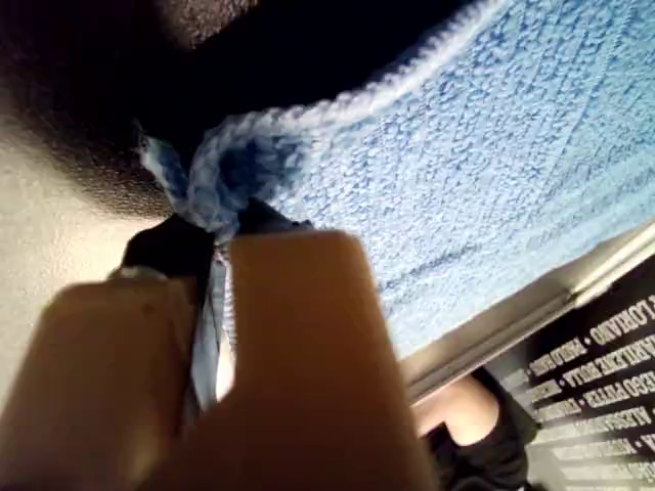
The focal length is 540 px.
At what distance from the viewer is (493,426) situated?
3.271 feet
